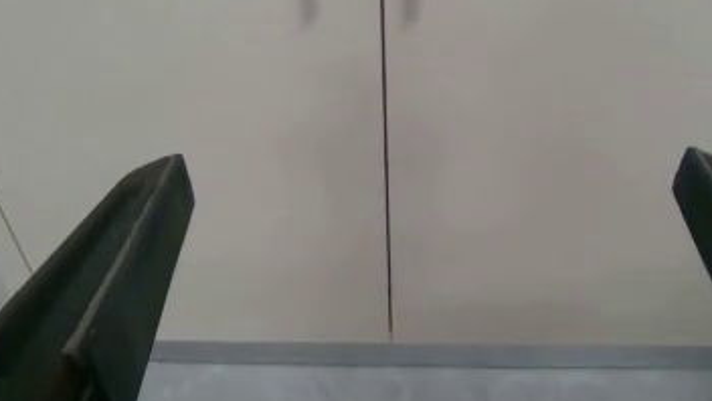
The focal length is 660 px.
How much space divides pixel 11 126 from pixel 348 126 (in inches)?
12.34

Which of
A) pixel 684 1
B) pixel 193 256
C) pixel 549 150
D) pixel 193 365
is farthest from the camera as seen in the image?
pixel 193 365

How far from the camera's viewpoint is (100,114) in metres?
0.608

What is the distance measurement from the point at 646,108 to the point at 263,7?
0.341m

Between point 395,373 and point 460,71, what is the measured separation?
490 millimetres

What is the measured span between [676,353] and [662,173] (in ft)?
1.101

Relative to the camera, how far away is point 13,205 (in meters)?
0.681

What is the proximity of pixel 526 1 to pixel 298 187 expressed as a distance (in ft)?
0.894

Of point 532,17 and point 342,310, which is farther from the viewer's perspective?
point 342,310

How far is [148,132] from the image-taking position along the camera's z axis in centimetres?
61.7

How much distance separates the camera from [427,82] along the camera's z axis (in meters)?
0.570

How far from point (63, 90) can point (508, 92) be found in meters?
0.392

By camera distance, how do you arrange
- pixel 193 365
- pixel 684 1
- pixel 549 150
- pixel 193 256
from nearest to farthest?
1. pixel 684 1
2. pixel 549 150
3. pixel 193 256
4. pixel 193 365

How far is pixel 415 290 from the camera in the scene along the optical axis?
728mm

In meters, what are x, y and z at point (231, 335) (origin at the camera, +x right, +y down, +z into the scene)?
(-0.147, 0.160, 0.791)

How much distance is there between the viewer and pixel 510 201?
0.644 metres

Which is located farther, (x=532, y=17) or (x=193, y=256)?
(x=193, y=256)

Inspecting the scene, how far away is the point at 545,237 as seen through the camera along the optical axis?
671mm

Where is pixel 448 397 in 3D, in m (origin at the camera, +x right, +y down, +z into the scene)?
(0.125, 0.267, 0.884)

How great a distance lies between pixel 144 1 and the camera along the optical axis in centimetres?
53.9

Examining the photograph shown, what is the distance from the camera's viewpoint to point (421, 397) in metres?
0.886

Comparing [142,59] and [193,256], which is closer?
[142,59]

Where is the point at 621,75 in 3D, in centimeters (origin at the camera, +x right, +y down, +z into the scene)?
(22.8, -10.6, 55.4)
